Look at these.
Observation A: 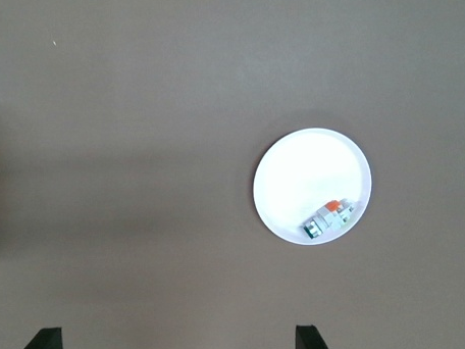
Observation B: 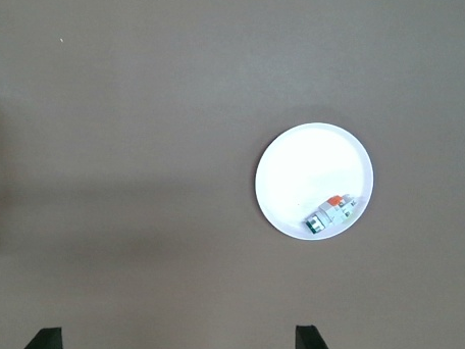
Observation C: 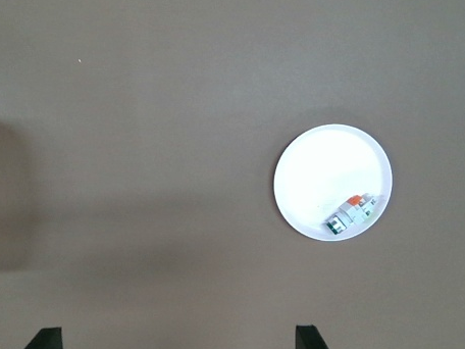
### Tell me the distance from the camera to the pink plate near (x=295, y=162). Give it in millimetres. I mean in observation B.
about 621 mm

